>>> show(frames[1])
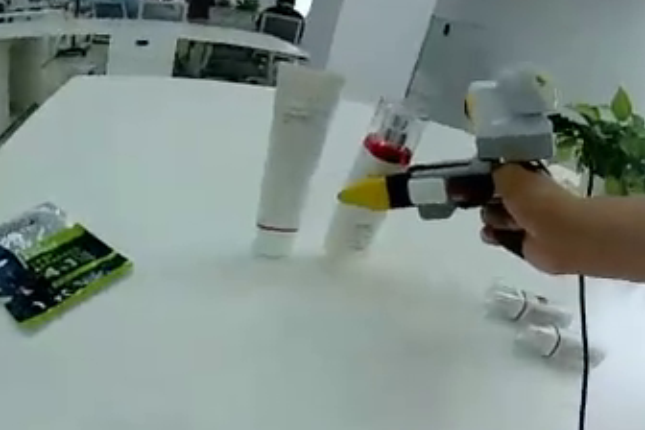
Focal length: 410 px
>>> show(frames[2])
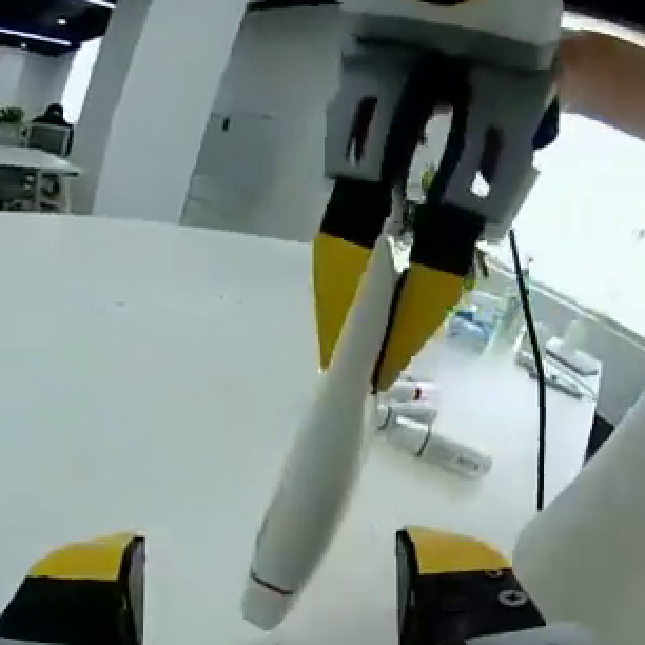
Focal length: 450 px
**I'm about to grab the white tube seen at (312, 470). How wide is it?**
0.024 metres

